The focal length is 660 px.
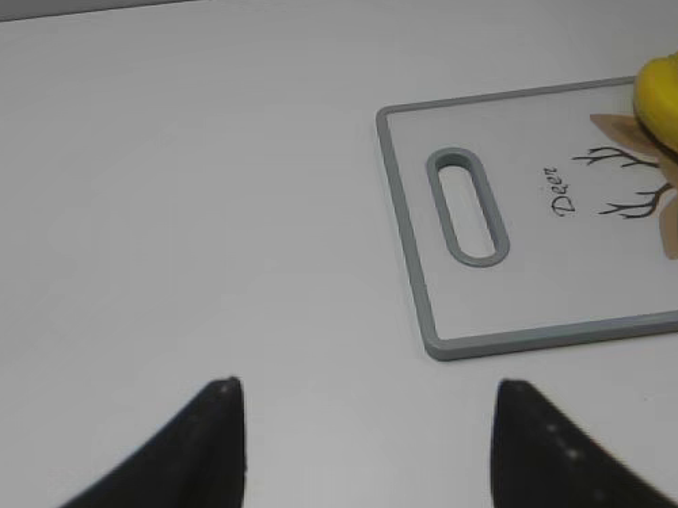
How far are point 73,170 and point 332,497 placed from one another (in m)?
0.318

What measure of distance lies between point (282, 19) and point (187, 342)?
1.142ft

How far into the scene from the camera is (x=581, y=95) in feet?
1.672

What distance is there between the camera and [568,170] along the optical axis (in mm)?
459

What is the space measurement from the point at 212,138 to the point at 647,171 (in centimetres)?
31.8

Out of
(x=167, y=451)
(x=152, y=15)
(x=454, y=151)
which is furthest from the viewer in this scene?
(x=152, y=15)

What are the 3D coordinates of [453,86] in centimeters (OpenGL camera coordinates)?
(9.3, 13.7, -53.9)

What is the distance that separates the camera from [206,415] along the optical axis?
4.00 inches

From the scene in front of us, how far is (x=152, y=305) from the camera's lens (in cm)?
42.0

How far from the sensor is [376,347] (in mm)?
389

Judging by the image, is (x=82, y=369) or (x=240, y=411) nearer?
(x=240, y=411)

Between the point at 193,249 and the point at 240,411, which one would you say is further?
the point at 193,249

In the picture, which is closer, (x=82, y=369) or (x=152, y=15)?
(x=82, y=369)

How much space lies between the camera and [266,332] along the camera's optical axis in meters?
0.401

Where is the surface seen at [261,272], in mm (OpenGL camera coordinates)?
(-50, -12, -430)

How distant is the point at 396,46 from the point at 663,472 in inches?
15.62

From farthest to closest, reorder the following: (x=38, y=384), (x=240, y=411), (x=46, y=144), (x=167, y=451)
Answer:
(x=46, y=144)
(x=38, y=384)
(x=240, y=411)
(x=167, y=451)

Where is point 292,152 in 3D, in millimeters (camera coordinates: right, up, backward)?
(-35, 77, -501)

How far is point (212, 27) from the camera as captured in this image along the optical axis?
2.025 feet

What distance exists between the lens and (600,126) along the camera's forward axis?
0.486 m

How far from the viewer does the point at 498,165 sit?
18.40 inches

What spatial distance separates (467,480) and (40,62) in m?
0.507

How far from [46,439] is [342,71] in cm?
35.8
